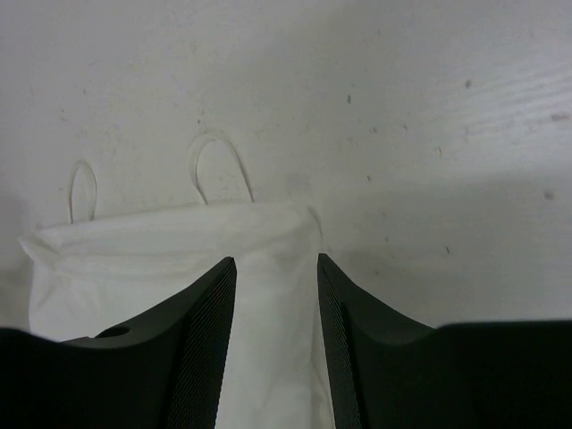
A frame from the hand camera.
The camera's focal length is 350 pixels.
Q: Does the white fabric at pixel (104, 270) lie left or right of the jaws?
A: left
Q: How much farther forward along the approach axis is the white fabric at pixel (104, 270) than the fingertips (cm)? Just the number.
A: 8.0
